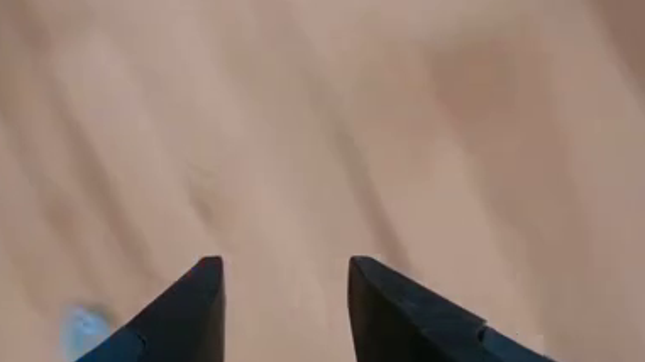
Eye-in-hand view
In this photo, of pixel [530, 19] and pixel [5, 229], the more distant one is pixel [5, 229].
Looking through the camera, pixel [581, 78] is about 26 cm away.
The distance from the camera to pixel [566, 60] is 26 cm.
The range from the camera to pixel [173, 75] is 29 cm.
